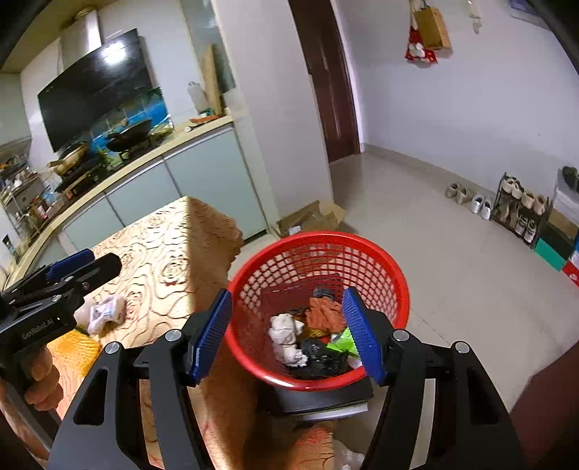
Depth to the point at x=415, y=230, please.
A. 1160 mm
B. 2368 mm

A.

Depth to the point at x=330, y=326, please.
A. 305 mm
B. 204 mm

A.

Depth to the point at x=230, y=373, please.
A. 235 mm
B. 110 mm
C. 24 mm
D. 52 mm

A.

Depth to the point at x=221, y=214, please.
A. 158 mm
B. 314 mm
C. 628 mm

C.

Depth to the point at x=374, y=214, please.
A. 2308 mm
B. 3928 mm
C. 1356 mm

C.

